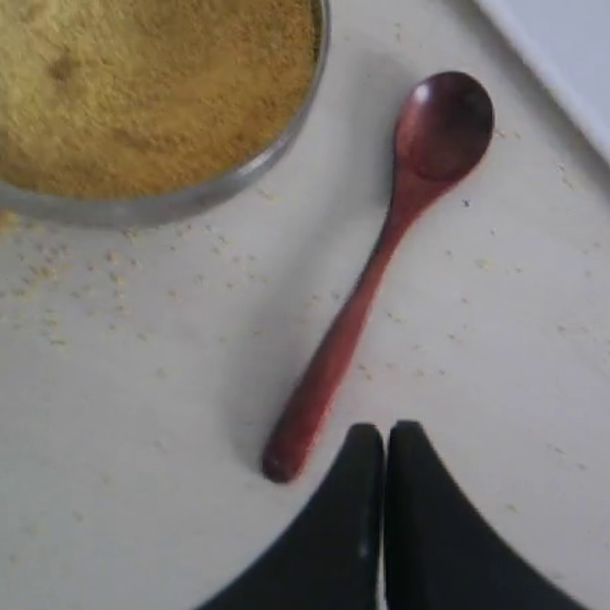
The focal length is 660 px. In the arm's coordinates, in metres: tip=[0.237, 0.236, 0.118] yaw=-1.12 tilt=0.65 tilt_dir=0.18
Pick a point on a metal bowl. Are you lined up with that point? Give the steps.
Metal bowl: at (160, 208)
Going straight down, the gripper lands at: (311, 469)
Offset right in the picture ≈ -0.054 m
Offset up in the picture ≈ 0.073 m
Picture right, in the arm's axes = (cos(yaw), sin(yaw)) = (cos(-1.12), sin(-1.12)) = (0.436, -0.900)
Picture up, in the arm's axes = (-sin(yaw), cos(yaw)) = (0.900, 0.436)
Move = offset right × picture right + offset up × picture up = -0.054 × (0.436, -0.900) + 0.073 × (0.900, 0.436) = (0.042, 0.080) m
New position = tip + move = (0.237, 0.236) + (0.042, 0.080) = (0.279, 0.316) m
Length of the move = √(0.042² + 0.080²) = 0.090 m
Lined up (within 0.02 m)? 0.090 ≥ 0.02, so no
